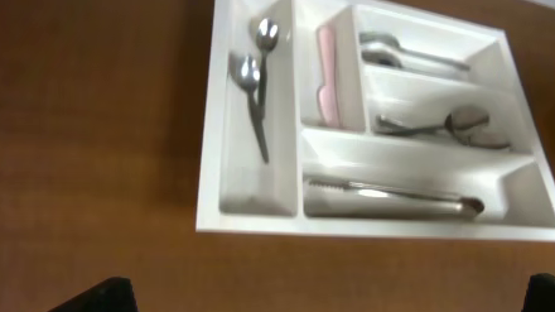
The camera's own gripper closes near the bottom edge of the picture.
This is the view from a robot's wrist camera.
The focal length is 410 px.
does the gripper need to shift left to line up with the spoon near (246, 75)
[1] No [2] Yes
[2]
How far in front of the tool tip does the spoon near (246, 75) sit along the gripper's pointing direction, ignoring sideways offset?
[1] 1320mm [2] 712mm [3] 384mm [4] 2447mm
[3]
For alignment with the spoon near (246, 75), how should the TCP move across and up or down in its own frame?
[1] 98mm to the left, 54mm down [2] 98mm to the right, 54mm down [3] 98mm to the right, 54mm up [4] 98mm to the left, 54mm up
[1]
